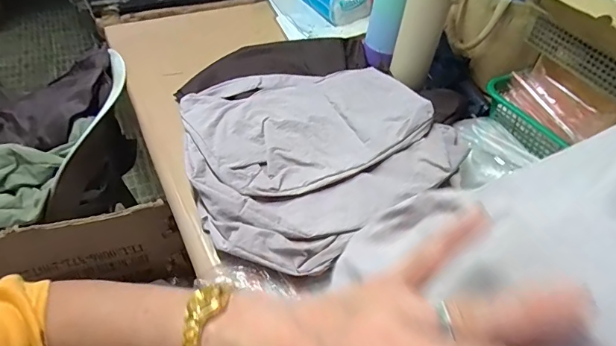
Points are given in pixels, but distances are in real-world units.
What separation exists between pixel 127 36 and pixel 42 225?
22.28 inches

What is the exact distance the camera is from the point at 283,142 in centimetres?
65.2

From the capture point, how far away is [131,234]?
0.793 metres

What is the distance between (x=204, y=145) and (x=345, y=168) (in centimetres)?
21.2

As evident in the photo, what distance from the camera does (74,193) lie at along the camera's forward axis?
0.794 m

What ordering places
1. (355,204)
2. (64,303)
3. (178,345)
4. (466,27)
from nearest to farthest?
(178,345)
(64,303)
(355,204)
(466,27)

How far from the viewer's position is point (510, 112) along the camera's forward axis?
72.6cm

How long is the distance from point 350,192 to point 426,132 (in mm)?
161

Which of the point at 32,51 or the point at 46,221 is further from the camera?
the point at 32,51

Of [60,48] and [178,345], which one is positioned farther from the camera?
[60,48]

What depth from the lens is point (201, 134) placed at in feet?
2.089

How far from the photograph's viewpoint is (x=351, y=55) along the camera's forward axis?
0.938m

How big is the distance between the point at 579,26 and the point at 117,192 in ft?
3.313

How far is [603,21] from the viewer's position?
528 mm

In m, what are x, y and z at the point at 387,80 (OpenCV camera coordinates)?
(0.144, -0.167, 0.757)

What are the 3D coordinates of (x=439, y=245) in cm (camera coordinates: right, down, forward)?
(6.8, 3.7, 21.5)

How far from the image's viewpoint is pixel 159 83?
84.4 cm

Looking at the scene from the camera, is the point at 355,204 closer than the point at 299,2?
Yes

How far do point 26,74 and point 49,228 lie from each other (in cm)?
219.0

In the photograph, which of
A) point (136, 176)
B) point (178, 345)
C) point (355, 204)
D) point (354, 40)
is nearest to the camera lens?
point (178, 345)

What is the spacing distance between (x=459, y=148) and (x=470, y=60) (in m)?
0.278

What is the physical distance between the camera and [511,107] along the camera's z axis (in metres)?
0.725

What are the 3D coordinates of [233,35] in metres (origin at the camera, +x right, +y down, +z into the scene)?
(-0.209, -0.388, 1.179)
